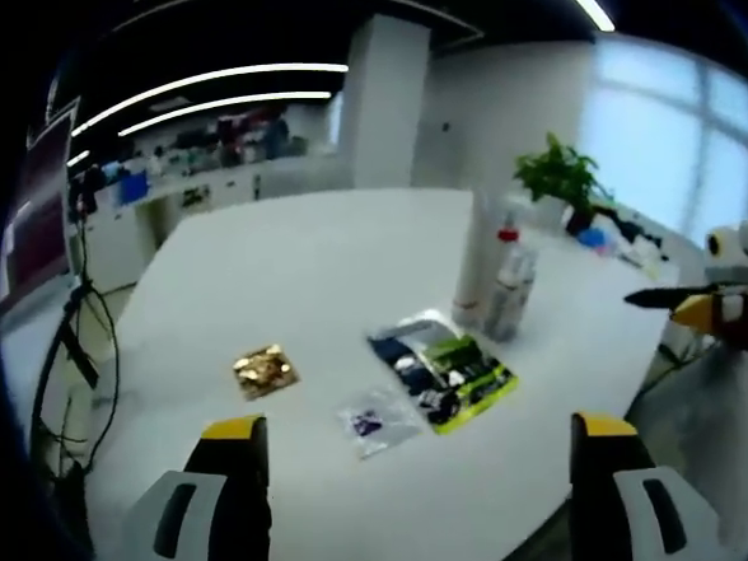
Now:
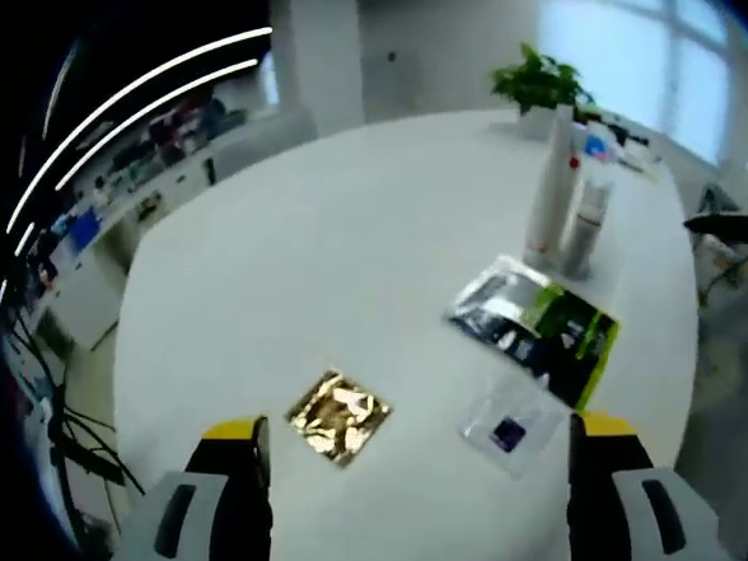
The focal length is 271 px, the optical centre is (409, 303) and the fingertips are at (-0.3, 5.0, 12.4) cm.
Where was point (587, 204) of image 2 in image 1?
[506, 270]
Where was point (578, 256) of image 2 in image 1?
[495, 317]
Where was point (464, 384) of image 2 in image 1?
[354, 383]
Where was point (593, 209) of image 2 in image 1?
[510, 274]
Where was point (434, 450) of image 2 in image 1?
[313, 414]
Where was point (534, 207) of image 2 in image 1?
[461, 269]
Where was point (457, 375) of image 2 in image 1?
[352, 376]
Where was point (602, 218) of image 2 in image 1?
[523, 285]
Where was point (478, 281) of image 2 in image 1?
[409, 320]
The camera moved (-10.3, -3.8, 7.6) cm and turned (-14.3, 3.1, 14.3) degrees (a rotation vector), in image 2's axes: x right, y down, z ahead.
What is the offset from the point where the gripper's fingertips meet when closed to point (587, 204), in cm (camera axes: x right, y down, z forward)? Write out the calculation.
In image 1: (506, 270)
Lens distortion: too large to triangulate
Depth by eye ≈ 21.1 cm
Right of the camera ≈ 17.4 cm
Down from the camera ≈ -9.7 cm
From the fingertips = (right, down, depth) - fingertips = (17.4, -9.7, 21.1) - (-0.3, 5.0, 12.4) = (17.7, -14.7, 8.7) cm
Between the fingers? no
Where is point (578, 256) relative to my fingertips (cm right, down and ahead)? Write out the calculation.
In image 1: (495, 317)
Lens distortion: too large to triangulate
Depth by eye ≈ 25.0 cm
Right of the camera ≈ 18.2 cm
Down from the camera ≈ -5.1 cm
From the fingertips = (right, down, depth) - fingertips = (18.2, -5.1, 25.0) - (-0.3, 5.0, 12.4) = (18.5, -10.1, 12.6) cm
Between the fingers? no
